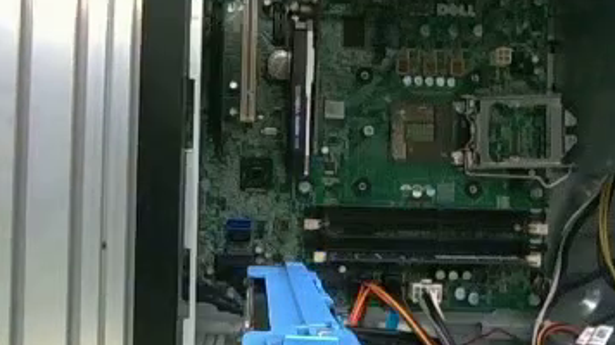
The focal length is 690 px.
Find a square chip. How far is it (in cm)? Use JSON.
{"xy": [424, 128], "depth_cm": 45.9}
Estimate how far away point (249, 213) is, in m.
0.458
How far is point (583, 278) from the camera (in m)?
0.463
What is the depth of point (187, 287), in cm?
30.8
